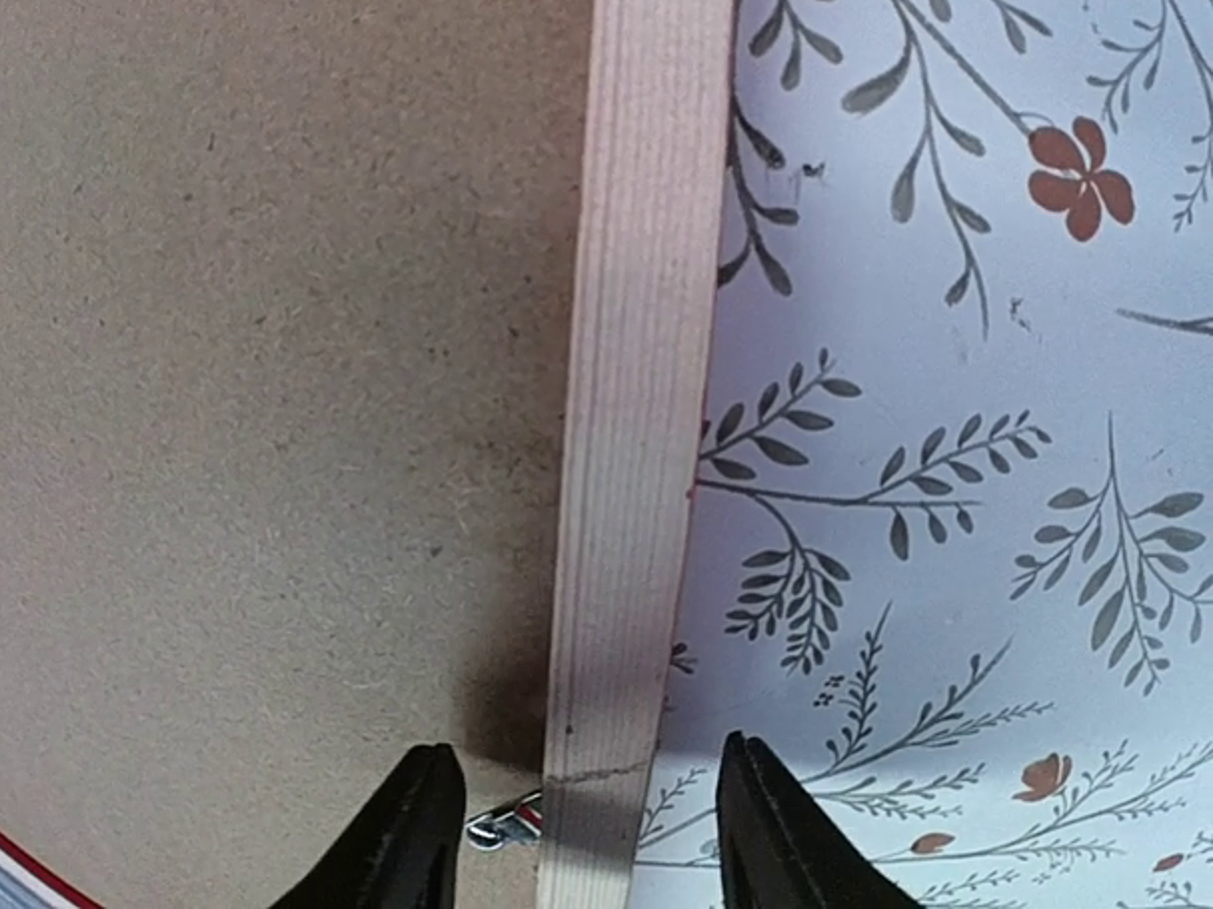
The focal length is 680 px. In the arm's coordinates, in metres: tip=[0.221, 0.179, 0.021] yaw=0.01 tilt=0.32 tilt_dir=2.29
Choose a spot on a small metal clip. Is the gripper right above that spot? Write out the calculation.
Small metal clip: pixel (508, 824)
Going straight down, the gripper lands at: (588, 767)
Gap right in the image ~ -0.018 m
Gap up in the image ~ -0.026 m
Image right, in the arm's axes = (cos(yaw), sin(yaw)) = (cos(0.01), sin(0.01)) = (1.000, 0.010)
Image up, in the arm's axes = (-sin(yaw), cos(yaw)) = (-0.010, 1.000)
Move = gap right * image right + gap up * image up = -0.018 * (1.000, 0.010) + (-0.026) * (-0.010, 1.000) = (-0.018, -0.026) m
New position = tip + move = (0.221, 0.179) + (-0.018, -0.026) = (0.203, 0.153) m
Distance to move = sqrt((-0.018)**2 + (-0.026)**2) = 0.032 m
Lined up (within 0.02 m)? 0.032 >= 0.02, so no
